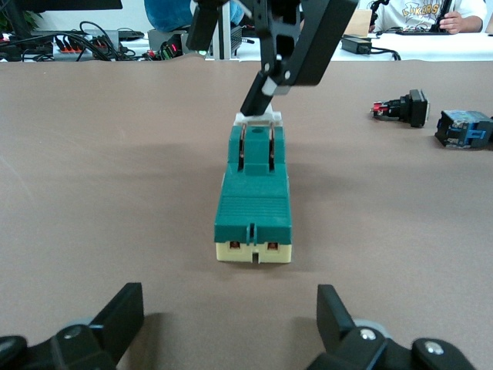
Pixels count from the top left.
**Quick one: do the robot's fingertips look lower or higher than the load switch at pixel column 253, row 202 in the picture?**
Lower

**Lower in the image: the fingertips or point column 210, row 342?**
Point column 210, row 342

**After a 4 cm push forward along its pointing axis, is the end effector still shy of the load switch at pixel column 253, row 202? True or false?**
False

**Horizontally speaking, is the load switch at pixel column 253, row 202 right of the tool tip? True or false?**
True

